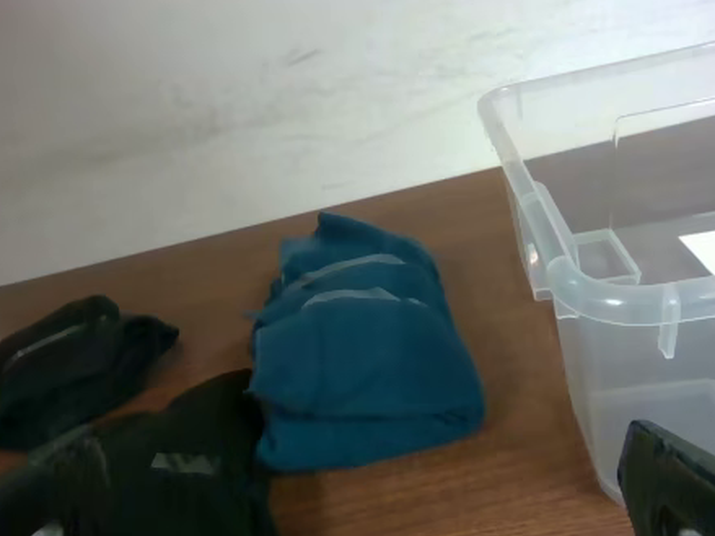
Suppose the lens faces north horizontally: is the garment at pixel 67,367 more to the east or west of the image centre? west
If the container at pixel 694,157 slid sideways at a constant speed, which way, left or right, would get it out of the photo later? left
